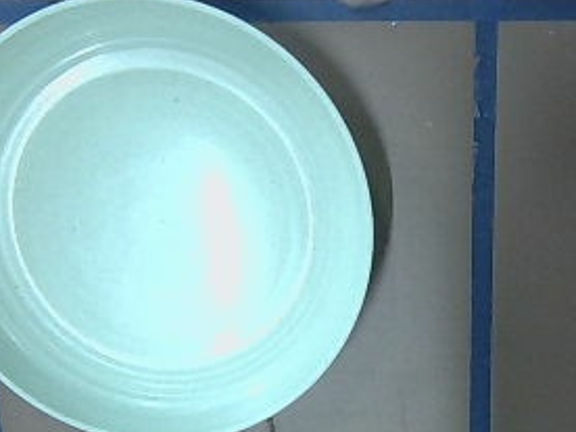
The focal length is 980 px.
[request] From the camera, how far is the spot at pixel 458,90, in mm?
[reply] Approximately 433 mm.
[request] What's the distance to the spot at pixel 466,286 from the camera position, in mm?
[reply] Approximately 446 mm.
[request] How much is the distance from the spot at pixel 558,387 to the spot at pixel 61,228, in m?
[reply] Approximately 0.241 m.
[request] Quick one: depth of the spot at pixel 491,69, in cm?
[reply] Approximately 42.9 cm.
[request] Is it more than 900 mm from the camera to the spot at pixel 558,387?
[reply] No.
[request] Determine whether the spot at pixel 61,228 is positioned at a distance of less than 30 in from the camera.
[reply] Yes.
